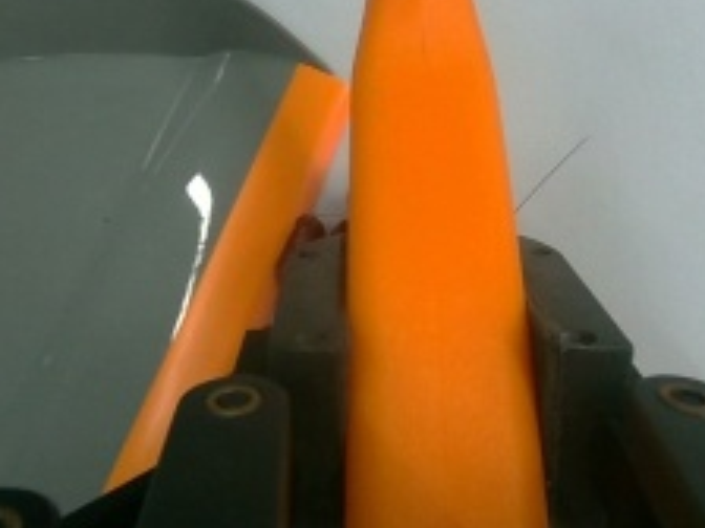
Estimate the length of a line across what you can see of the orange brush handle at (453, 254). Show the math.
Actual span ~ 2.2 cm
Edge pixels: (350, 254), (517, 254)
Span in pixels = 517 - 350 = 167 px
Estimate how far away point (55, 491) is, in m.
0.137
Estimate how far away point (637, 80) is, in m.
0.184
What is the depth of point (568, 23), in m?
0.193
